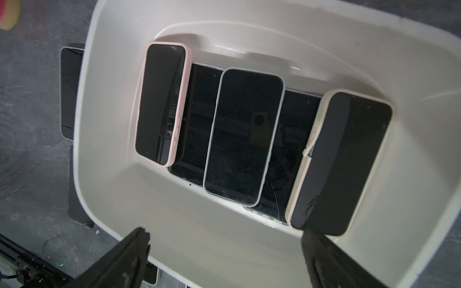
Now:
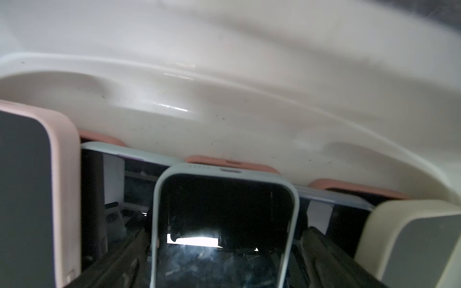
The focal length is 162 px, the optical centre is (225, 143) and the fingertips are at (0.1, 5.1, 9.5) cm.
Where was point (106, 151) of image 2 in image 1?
[200, 64]
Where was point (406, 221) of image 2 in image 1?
[333, 93]
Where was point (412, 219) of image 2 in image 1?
[336, 92]
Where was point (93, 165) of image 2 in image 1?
[193, 71]
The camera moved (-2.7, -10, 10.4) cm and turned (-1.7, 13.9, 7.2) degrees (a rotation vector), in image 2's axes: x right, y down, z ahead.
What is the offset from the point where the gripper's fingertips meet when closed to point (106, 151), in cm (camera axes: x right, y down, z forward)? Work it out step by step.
In image 1: (200, 64)
Lens distortion: small, but non-square pixels can throw off triangulation
Depth by eye: about 9.0 cm
Right of the camera = (x - centre x) * depth / focal length = (106 - 225) * 9.0 / 162 = -6.6 cm
Down from the camera = (y - centre y) * depth / focal length = (151 - 143) * 9.0 / 162 = 0.4 cm
From the fingertips = (right, down, depth) - fingertips = (-6.6, 0.4, 9.0) - (0.1, 5.1, 9.5) = (-6.7, -4.7, -0.5) cm
Would the fingertips close on that exact spot? no
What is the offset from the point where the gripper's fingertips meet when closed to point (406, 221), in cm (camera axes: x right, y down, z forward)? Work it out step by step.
In image 1: (333, 93)
Lens distortion: small
With the camera's turn undone = (333, 93) rotated by (1.7, -13.9, -7.2) degrees = (278, 84)
Parallax in y = 84 - 221 = -137 px
Pixels from centre = 84 - 143 = -59 px
Depth = (focal length * move down - pixels from centre * move ahead) / parallax = (162 * (-10) - (-59) * 10.4) / (-137) = (-1620 - (-613.6)) / (-137) = -1006.4 / (-137) = 7.3 cm
Right of the camera: about 8.2 cm
Down from the camera: about 3.3 cm
From the fingertips = (right, down, depth) - fingertips = (8.2, 3.3, 7.3) - (0.1, 5.1, 9.5) = (8.1, -1.8, -2.2) cm
Would the fingertips close on that exact spot? no
